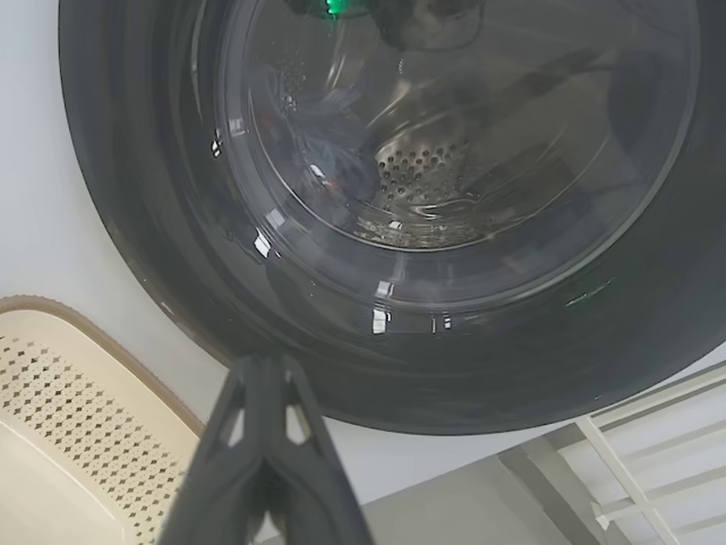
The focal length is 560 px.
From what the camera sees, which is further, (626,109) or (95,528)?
(95,528)

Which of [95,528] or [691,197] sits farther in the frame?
[95,528]

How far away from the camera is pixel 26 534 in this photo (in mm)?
447

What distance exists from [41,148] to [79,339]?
0.541 feet

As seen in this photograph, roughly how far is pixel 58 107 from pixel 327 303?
0.25 metres

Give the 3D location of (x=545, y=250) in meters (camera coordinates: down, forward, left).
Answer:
(-0.015, 0.431, -0.134)

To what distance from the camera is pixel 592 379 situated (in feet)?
1.40

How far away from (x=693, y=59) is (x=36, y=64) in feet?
1.40

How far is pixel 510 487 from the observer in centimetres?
156.3

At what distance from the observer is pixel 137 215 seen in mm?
390

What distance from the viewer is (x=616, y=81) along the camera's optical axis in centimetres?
37.4

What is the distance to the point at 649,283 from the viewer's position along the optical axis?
1.330 ft

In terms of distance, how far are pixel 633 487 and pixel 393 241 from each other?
1.70m

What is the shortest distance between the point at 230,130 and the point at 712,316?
35.3 centimetres

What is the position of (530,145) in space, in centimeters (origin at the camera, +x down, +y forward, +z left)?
(-8.6, 40.2, -11.4)

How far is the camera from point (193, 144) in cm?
38.1

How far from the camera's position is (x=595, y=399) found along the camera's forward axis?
1.411 feet

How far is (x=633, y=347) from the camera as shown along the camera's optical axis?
0.42 meters

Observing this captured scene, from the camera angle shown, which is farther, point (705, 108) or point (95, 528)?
point (95, 528)

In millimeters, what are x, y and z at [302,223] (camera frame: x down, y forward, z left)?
(-37, 432, 46)

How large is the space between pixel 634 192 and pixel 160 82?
0.32m
